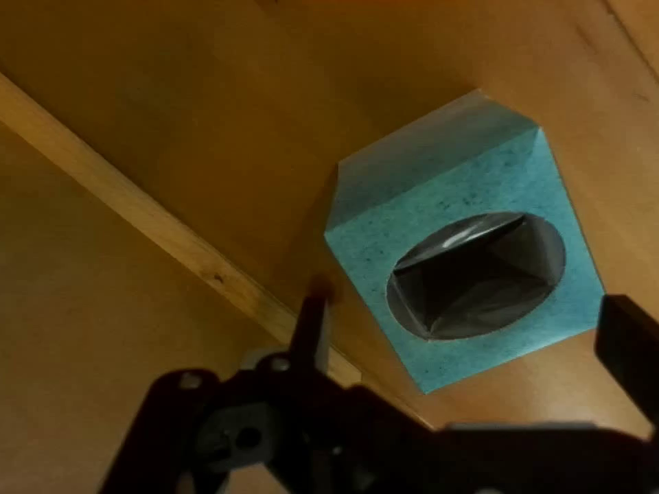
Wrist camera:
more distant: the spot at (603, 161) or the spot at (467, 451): spot at (603, 161)
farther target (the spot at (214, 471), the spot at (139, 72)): spot at (139, 72)
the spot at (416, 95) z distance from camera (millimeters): 333
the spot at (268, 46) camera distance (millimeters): 329
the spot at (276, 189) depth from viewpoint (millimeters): 368
